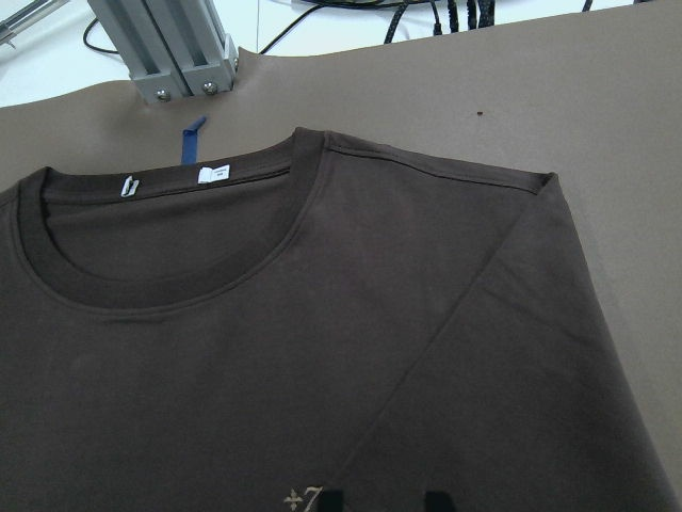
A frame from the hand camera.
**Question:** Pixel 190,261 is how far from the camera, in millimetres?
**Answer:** It's roughly 279 millimetres from the lens.

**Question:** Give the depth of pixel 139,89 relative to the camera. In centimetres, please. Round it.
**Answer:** Looks like 33 centimetres.

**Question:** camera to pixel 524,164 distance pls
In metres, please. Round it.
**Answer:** Close to 0.28 metres.

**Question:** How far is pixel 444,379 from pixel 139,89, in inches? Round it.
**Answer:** It's about 11 inches.

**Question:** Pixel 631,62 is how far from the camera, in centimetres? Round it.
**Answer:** 31 centimetres, roughly.

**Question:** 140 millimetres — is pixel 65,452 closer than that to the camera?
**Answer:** no

